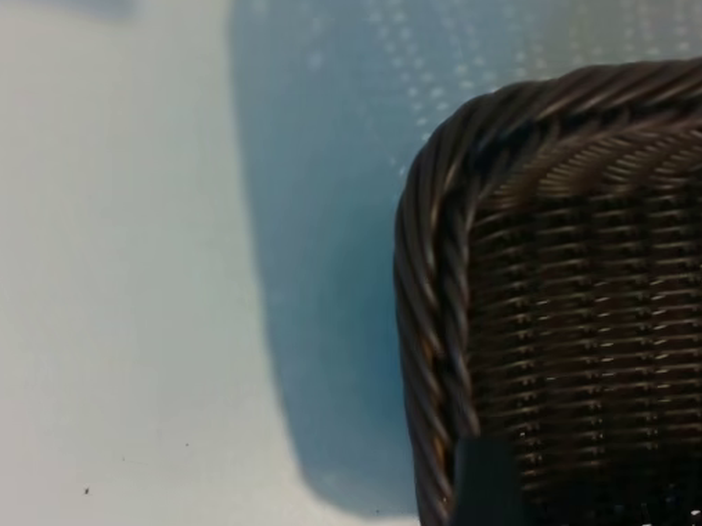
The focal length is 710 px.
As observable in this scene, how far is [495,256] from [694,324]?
0.076 meters

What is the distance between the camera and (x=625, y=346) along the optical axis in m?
0.234

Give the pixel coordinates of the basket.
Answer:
(508, 179)

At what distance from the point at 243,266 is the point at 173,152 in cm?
3.8

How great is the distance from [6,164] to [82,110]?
2.4 cm

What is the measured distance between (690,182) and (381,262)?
100mm

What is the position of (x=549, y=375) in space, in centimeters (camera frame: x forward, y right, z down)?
(23.1, 6.4, 3.7)

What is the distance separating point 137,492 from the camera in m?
0.225

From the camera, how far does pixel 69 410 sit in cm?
21.4

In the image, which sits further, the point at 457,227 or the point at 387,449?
the point at 387,449

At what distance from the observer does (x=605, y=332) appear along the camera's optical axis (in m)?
0.231

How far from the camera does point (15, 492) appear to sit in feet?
0.708

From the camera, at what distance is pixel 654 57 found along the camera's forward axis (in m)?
0.224

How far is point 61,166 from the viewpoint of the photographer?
19.6 cm

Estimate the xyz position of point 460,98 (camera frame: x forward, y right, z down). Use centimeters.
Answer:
(21.3, 3.3, -4.9)

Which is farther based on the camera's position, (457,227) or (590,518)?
(590,518)

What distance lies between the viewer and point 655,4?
8.64 inches
